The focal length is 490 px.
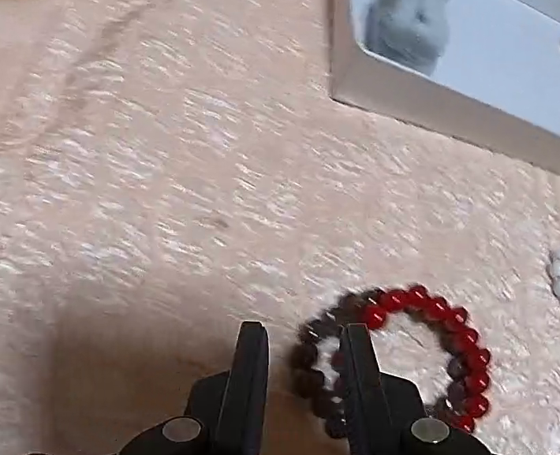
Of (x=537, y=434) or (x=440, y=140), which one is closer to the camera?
(x=537, y=434)

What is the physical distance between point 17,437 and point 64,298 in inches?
1.91

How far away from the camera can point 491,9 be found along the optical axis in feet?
1.08

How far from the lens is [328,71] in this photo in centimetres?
23.4

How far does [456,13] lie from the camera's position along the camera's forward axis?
306mm

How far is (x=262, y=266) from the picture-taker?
0.17 metres

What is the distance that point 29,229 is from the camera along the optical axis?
0.508 ft

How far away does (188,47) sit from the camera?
21.4 centimetres

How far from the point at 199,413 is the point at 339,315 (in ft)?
0.32

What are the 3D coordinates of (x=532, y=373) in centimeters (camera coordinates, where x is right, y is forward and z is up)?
(11.0, 18.6, -6.4)

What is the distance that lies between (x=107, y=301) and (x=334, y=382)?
0.08 metres

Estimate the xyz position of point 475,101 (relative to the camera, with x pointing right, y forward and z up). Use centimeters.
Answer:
(9.2, 21.1, 6.0)

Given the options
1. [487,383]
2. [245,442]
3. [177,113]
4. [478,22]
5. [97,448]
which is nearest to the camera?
[245,442]

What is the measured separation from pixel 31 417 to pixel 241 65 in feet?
0.56

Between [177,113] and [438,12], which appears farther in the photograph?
[438,12]

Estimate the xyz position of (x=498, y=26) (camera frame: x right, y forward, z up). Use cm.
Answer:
(16.4, 31.9, 15.3)

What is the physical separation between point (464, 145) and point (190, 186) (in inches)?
5.70

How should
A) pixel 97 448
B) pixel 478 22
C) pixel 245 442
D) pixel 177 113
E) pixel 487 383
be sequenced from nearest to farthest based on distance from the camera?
pixel 245 442 → pixel 97 448 → pixel 487 383 → pixel 177 113 → pixel 478 22

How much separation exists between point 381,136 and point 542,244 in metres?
0.10

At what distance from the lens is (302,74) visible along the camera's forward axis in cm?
22.7

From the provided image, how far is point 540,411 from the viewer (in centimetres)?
17.8

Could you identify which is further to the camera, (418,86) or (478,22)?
(478,22)

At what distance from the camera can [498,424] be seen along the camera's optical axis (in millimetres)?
170
